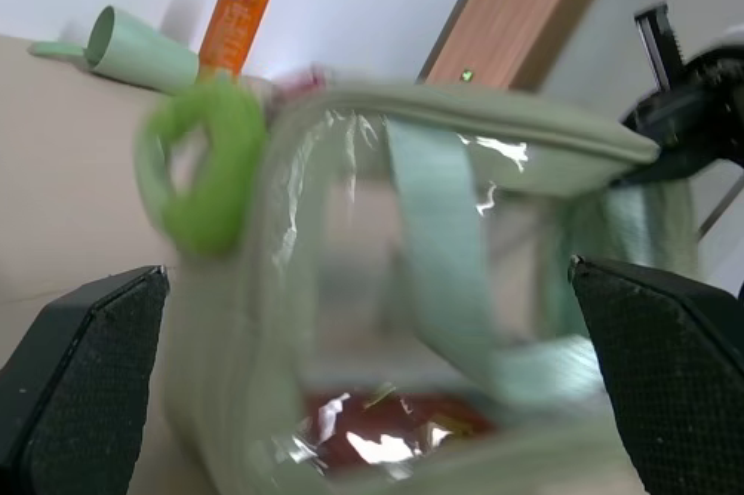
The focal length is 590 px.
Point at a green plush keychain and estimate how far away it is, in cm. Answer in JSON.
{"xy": [202, 217], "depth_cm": 18.2}
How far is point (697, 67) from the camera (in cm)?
26.2
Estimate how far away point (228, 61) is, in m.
0.685
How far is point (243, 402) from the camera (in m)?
0.172
